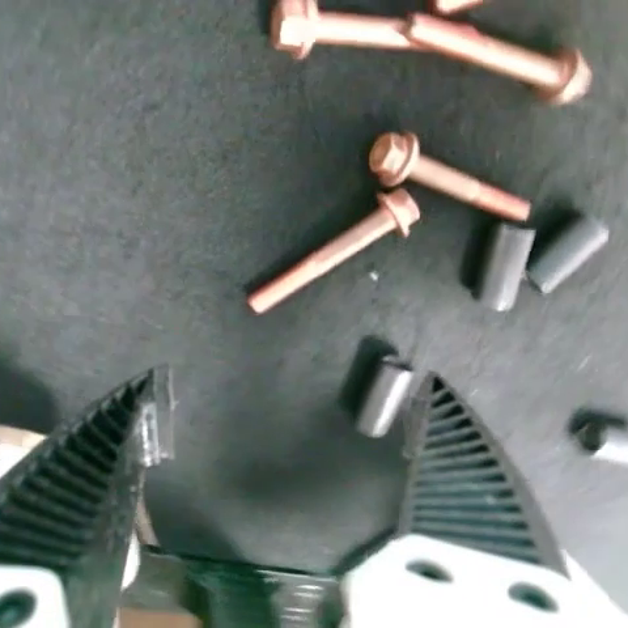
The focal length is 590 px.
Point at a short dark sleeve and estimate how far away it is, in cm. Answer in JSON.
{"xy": [382, 397], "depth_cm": 25.2}
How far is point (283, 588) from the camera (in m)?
0.29
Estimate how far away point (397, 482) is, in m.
0.28
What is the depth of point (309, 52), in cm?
20.9
